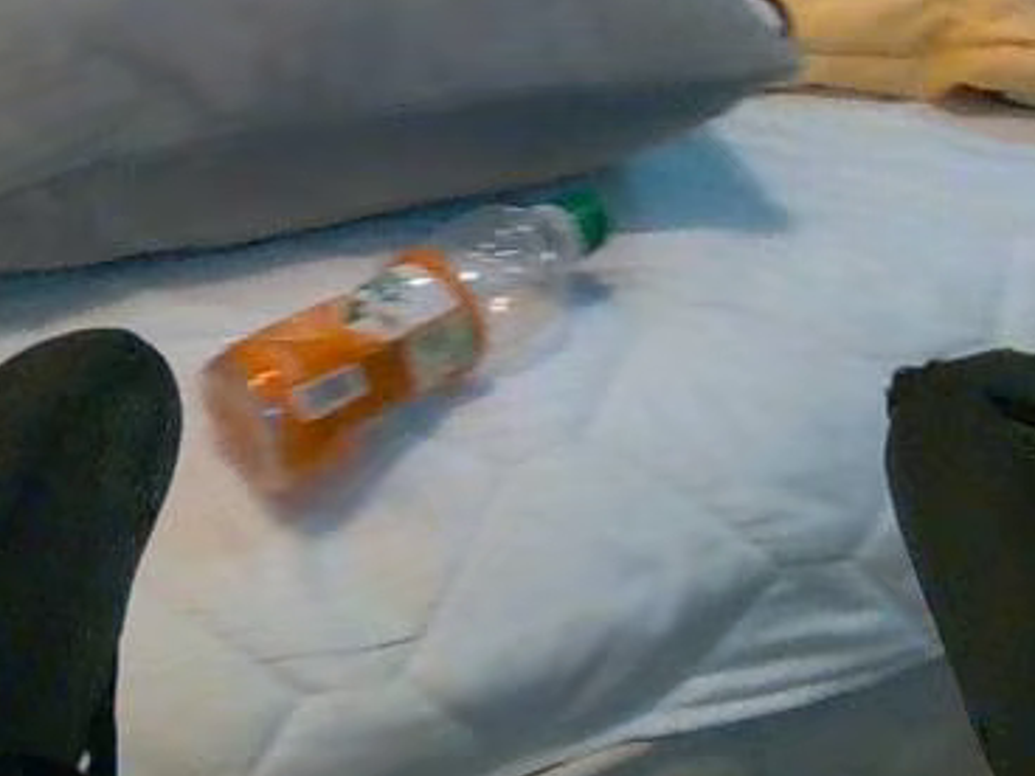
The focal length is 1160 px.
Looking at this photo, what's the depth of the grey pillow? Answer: 44.1 cm
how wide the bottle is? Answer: 4.6 cm
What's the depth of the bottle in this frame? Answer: 36.4 cm
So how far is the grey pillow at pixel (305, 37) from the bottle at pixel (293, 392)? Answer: 15.2 cm
